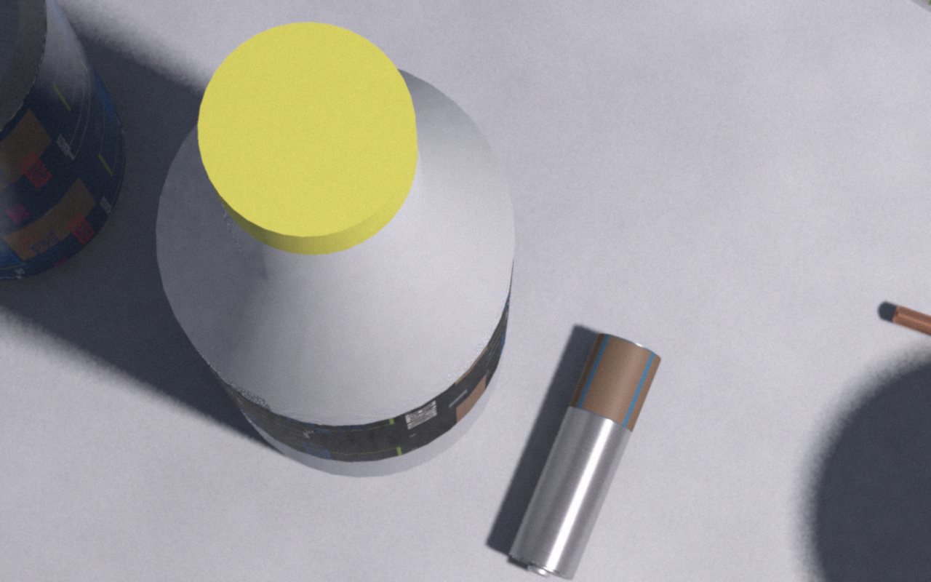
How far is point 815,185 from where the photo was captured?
2.172 ft

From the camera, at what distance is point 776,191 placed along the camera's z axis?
2.172 feet

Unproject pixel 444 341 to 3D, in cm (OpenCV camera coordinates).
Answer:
(-0.3, 0.8, 50.9)

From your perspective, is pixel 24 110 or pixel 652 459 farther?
pixel 652 459

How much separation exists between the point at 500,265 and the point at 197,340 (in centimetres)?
5.1

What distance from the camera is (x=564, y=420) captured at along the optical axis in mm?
646

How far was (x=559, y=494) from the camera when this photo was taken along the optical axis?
63.9cm

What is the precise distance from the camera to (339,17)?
0.667 m

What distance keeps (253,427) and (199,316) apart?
14.8 cm

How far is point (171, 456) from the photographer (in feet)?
2.147

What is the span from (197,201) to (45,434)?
171 millimetres

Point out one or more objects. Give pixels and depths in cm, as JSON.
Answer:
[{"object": "battery", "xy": [585, 457], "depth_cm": 64.0}]

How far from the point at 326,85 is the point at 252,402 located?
0.123 m

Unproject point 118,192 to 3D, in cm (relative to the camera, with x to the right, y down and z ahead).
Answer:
(-7.3, -2.1, 65.6)

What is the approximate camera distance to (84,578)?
65.1 cm

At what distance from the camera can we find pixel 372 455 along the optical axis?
600mm

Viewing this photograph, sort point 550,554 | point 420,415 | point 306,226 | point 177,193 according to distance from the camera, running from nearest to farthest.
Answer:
point 306,226, point 177,193, point 420,415, point 550,554
